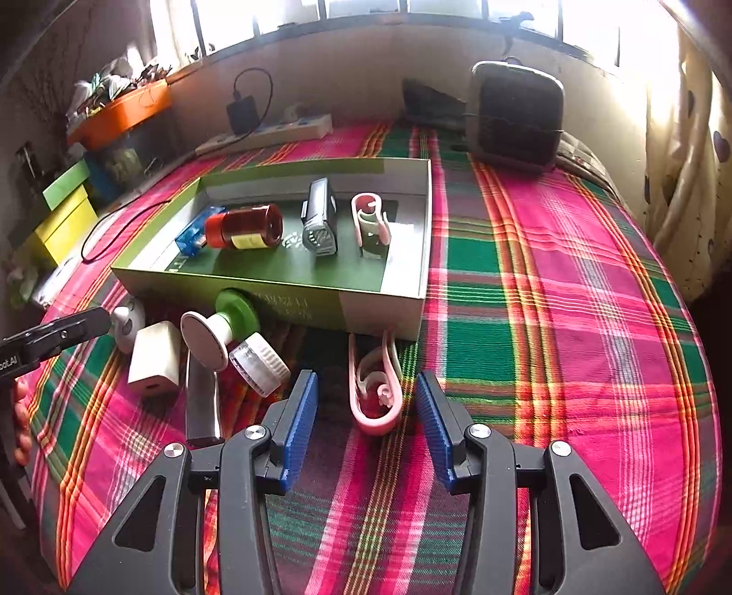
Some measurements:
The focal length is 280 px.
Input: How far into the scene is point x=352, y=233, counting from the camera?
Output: 20.2 centimeters
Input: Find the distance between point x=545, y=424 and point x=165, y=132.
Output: 79.4 centimeters
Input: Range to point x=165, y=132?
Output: 43.7 centimeters
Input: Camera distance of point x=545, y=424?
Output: 10.7 centimeters
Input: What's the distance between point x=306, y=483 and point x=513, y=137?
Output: 36.0 centimeters
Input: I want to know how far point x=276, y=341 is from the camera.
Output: 15.2 centimeters
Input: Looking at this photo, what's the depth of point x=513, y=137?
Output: 24.3 centimeters
